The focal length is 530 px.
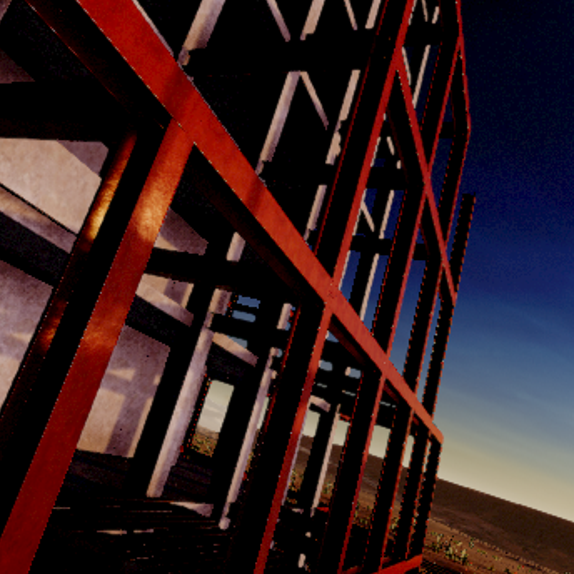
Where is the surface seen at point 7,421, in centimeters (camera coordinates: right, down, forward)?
(-169, 81, 309)

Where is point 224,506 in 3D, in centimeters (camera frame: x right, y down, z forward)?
(-173, 566, 1453)

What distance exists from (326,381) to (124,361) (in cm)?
603

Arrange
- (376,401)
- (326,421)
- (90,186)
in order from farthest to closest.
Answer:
(326,421)
(376,401)
(90,186)

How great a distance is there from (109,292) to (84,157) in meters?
11.1

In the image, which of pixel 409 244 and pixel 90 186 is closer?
pixel 90 186

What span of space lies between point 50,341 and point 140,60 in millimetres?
1867

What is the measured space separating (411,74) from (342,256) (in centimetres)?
2275

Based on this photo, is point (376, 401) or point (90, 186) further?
point (376, 401)

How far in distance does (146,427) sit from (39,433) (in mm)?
8809

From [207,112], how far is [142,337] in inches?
543

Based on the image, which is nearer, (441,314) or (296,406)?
(296,406)

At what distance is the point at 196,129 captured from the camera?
12.3ft

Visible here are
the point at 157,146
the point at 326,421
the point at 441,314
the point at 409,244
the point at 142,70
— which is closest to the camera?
the point at 142,70

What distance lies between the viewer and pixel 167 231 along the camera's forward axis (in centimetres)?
1691

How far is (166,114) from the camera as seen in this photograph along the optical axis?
145 inches

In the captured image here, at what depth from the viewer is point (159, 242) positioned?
16599 mm

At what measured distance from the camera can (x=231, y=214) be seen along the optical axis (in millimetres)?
5133

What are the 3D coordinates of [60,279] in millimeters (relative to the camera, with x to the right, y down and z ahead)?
(-1456, -46, 3265)

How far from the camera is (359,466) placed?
10.3m

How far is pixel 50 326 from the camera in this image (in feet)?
10.7

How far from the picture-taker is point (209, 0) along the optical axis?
32.6 feet

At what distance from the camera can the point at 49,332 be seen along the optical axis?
3.26 metres
